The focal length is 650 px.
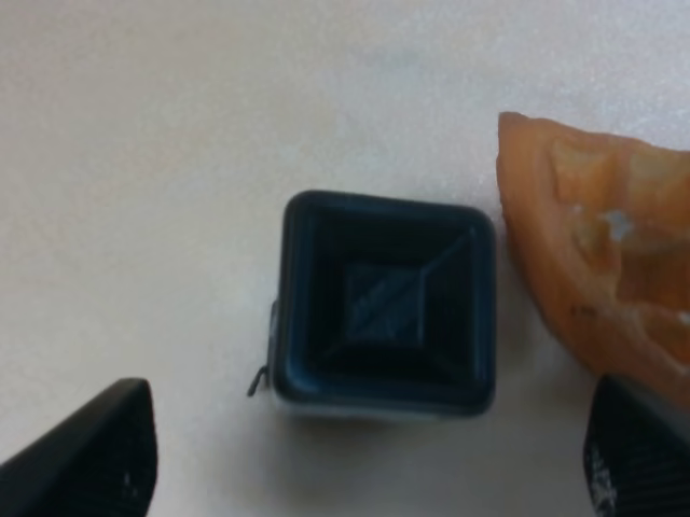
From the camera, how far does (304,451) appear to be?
193 mm

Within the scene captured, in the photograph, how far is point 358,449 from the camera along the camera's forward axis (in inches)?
7.67

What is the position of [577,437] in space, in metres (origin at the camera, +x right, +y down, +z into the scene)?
(0.071, 0.056, 0.202)

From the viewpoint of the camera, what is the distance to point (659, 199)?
0.187 m

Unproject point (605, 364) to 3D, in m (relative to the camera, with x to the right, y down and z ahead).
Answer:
(0.071, 0.030, 0.180)

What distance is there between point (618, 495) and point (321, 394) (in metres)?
0.050

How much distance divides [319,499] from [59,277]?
101 mm

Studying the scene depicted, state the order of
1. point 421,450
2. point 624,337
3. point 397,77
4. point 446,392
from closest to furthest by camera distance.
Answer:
1. point 446,392
2. point 624,337
3. point 421,450
4. point 397,77

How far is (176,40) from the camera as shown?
214mm

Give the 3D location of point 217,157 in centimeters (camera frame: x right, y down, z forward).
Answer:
(-4.0, -3.1, 20.7)

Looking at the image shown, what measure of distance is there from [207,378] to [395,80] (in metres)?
0.114

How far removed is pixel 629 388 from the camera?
0.101 metres

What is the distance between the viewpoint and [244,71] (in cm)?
21.5

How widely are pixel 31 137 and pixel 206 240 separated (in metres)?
0.062

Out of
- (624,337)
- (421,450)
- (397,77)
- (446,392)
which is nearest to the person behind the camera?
(446,392)

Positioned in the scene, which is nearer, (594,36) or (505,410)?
(505,410)

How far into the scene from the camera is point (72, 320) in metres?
0.195

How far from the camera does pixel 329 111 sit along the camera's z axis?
0.215 metres

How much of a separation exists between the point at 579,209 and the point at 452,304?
0.232 feet

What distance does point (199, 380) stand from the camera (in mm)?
196

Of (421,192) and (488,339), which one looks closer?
(488,339)

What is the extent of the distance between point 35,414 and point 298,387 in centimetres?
10.9
